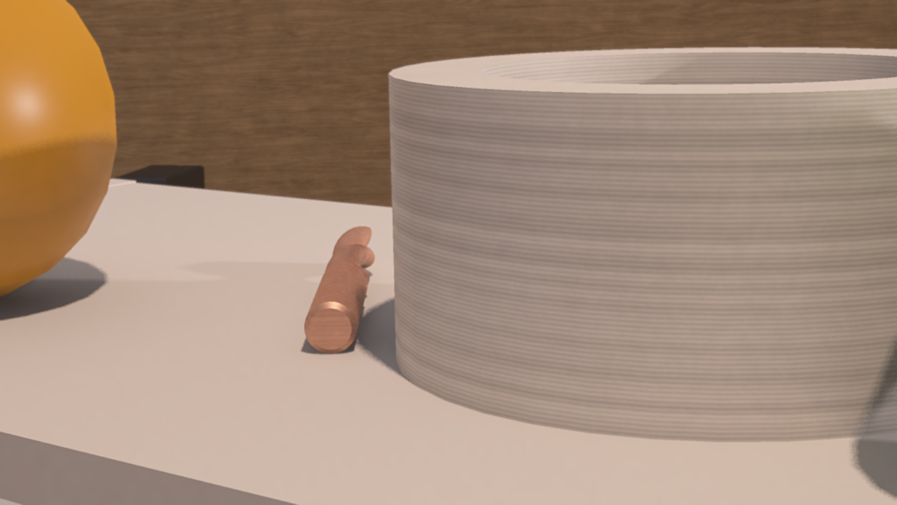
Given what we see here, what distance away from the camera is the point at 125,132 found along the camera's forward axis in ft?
12.389

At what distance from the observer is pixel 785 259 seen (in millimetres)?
222

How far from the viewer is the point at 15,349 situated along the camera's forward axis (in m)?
0.289

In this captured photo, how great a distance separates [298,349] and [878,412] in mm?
103

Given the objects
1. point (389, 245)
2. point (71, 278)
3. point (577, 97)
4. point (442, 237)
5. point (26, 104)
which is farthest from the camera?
point (389, 245)

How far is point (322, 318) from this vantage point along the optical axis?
0.280 metres

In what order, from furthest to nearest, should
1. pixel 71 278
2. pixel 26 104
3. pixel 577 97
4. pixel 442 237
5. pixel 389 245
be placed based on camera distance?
pixel 389 245 > pixel 71 278 > pixel 26 104 > pixel 442 237 > pixel 577 97

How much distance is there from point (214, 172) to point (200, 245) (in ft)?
11.360

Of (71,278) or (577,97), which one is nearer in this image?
(577,97)

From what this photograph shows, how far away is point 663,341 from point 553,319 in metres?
0.016

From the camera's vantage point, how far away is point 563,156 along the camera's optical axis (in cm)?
22.7

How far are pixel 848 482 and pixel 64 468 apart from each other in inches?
4.23

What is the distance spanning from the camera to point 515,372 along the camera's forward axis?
0.780 ft

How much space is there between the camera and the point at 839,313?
0.224m

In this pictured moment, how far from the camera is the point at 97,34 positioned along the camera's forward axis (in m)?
3.731

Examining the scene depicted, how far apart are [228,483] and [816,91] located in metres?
0.093

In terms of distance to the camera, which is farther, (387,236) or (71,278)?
(387,236)

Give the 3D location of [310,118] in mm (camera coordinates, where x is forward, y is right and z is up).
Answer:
(3818, -322, 312)

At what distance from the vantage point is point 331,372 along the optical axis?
0.269m

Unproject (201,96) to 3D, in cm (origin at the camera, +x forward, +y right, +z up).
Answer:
(378.1, -56.9, 35.9)

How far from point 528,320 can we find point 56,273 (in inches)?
6.23

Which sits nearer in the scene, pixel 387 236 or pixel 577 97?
pixel 577 97

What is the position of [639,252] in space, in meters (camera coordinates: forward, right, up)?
(0.225, 0.026, 0.000)
